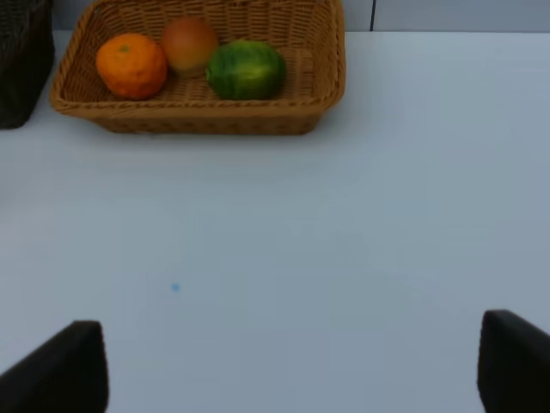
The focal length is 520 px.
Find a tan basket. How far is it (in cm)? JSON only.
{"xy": [304, 29], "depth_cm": 62.6}
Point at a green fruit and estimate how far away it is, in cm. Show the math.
Position in the image: (245, 69)
Edge pixels: (206, 70), (285, 70)
Apparent size = 285 - 206 = 79 px
Actual size ~ 8.3 cm
Distance from the camera = focal length * actual size / apparent size = 520 * 8.3 / 79 = 54.6 cm
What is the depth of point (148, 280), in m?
0.46
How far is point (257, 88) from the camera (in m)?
0.53
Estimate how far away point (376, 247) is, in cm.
46.5
